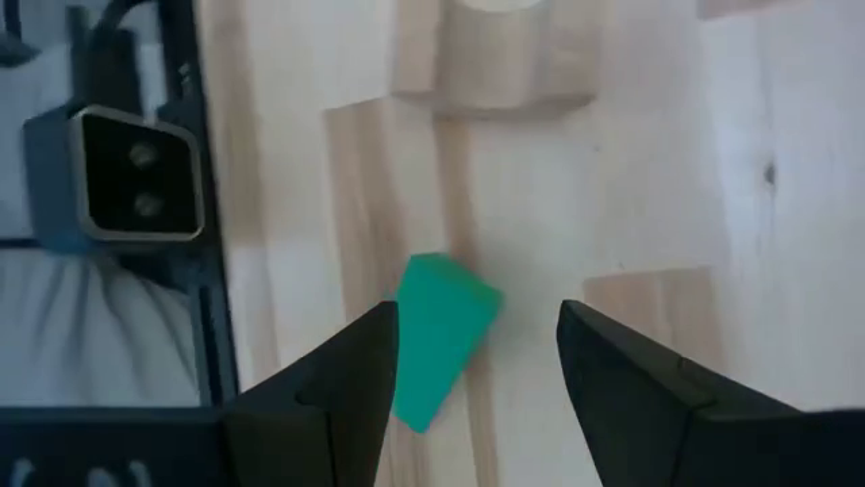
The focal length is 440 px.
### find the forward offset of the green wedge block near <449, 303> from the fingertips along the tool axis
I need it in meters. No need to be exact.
0.02 meters or so.

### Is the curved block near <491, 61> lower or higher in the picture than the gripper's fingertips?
The curved block near <491, 61> is higher in the picture.

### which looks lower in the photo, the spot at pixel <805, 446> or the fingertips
In the photo, the spot at pixel <805, 446> appears lower than the fingertips.

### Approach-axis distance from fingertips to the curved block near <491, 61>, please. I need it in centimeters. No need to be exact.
It's 4 centimeters.

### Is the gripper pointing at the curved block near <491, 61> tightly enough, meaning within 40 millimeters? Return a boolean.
False

